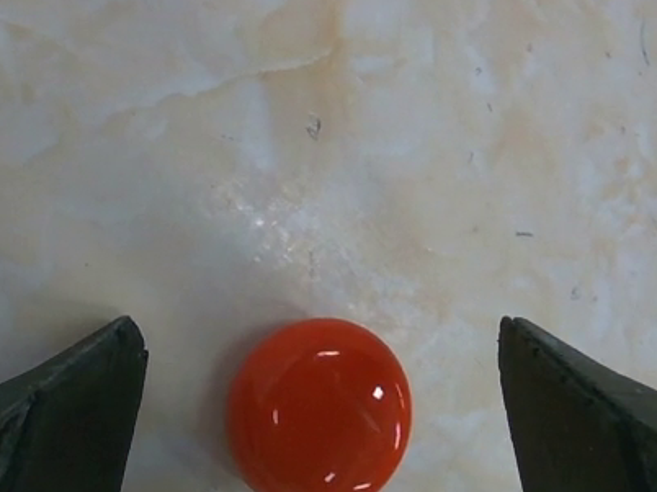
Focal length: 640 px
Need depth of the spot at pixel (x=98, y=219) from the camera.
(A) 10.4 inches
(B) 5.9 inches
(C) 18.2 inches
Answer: B
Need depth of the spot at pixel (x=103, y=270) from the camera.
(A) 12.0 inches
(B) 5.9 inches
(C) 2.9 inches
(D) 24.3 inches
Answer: B
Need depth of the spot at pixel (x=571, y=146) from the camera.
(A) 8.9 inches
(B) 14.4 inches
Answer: A
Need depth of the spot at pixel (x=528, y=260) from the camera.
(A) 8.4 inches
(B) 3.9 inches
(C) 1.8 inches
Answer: A
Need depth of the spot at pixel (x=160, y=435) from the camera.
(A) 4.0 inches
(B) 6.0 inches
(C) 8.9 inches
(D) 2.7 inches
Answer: B
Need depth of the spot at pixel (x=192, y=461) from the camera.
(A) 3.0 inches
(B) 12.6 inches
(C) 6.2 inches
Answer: C
